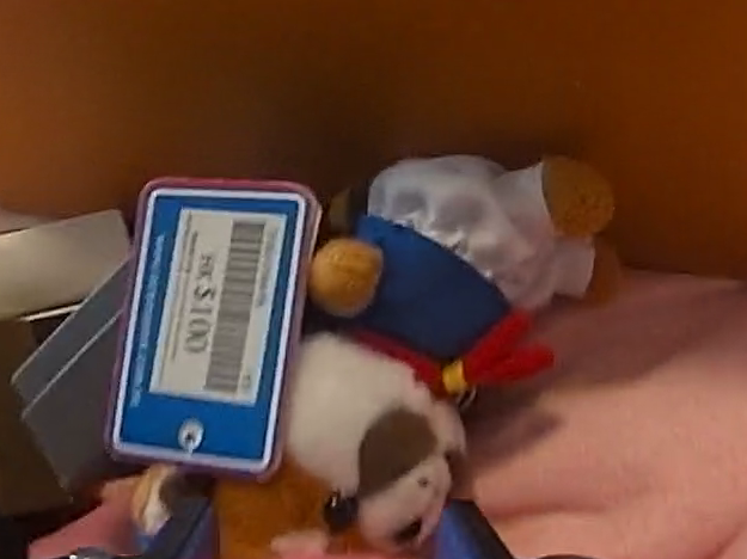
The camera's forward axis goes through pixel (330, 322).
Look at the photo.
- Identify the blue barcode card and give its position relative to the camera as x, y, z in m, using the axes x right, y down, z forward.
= -0.022, -0.011, 0.188
